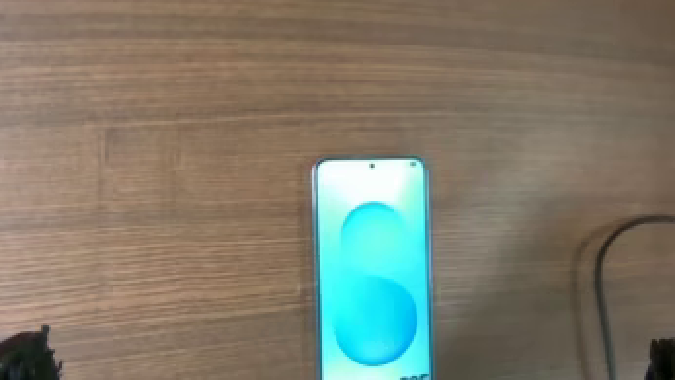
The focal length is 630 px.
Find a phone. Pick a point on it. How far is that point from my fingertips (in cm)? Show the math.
Where the fingertips would meet: pixel (358, 371), depth: about 9.5 cm
Phone: pixel (369, 191), depth: about 36.9 cm
Forward = object depth - fingertip depth = 36.9 - 9.5 = 27.4 cm
Right of the fingertips: about 0.4 cm
Down from the fingertips: about -0.8 cm
Straight-line distance = sqrt(forward^2 + right^2 + down^2) = sqrt(27.4^2 + 0.4^2 + (-0.8)^2) = 27.4 cm
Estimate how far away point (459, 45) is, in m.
0.406
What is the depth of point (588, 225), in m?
0.432
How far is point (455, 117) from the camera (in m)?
0.402
